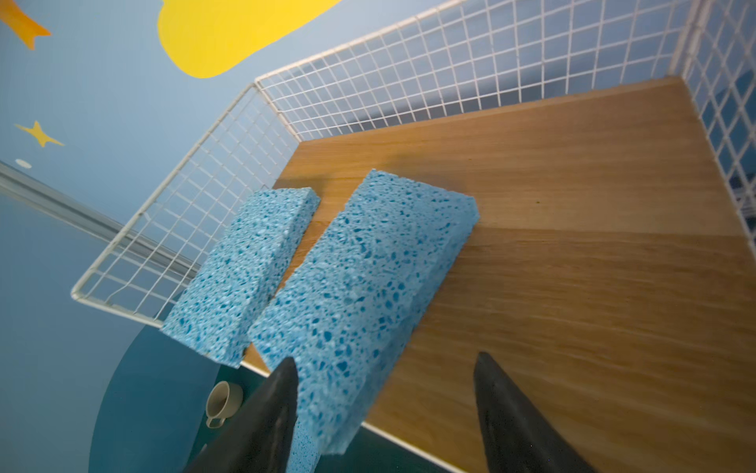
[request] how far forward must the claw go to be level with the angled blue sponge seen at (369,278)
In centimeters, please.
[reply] 4.5 cm.
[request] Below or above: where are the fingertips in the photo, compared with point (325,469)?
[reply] Above.
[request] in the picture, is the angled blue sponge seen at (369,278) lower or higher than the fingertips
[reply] Higher.
